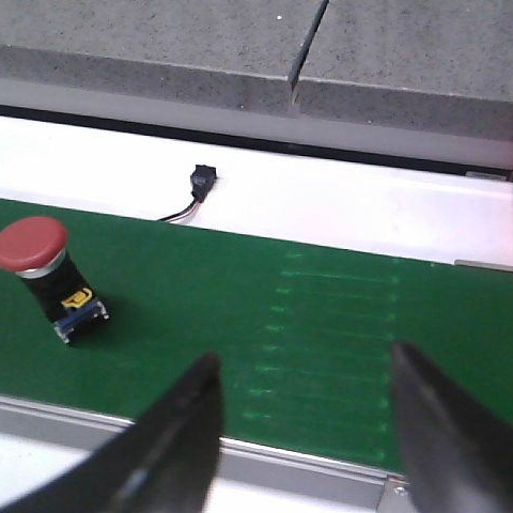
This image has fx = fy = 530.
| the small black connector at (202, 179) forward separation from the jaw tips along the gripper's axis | 15.9 inches |
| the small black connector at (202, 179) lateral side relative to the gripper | Left |
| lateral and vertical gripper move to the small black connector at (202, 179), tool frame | 4.0 inches left, 1.9 inches down |
